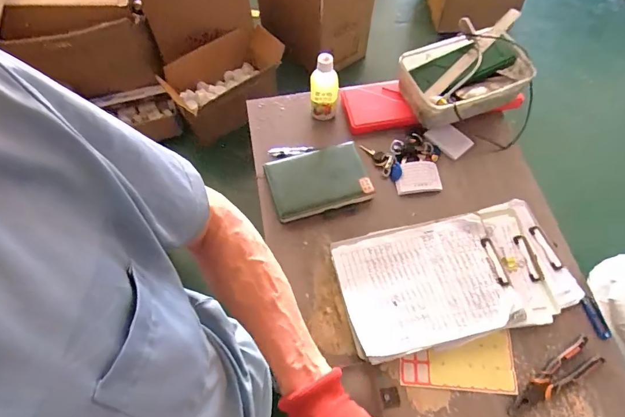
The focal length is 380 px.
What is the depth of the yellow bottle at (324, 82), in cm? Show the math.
Edges: (324, 52), (324, 121)
Physical size ≈ 15.2 cm
Apparent size = 121 - 52 = 69 px
Distance = focal length · physical size / apparent size = 380 · 15.2 / 69 = 83.7 cm
